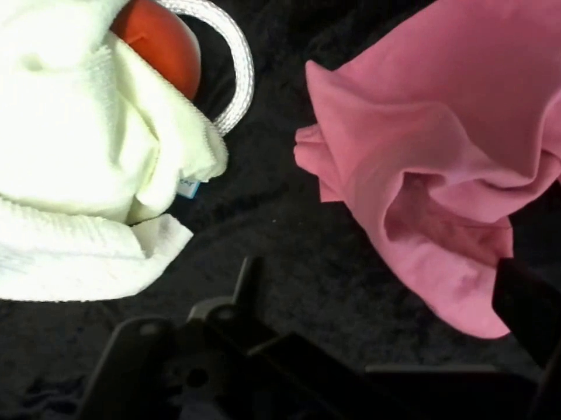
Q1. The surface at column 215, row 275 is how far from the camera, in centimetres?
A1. 36.6 centimetres

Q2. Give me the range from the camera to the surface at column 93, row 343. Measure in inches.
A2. 15.6 inches

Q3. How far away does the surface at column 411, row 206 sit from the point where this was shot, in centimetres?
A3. 24.2 centimetres

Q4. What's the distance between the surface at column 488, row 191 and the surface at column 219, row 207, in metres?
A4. 0.203 metres

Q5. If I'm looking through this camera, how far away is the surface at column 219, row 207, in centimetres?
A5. 35.1 centimetres

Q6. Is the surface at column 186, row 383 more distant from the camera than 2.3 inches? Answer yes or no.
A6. yes

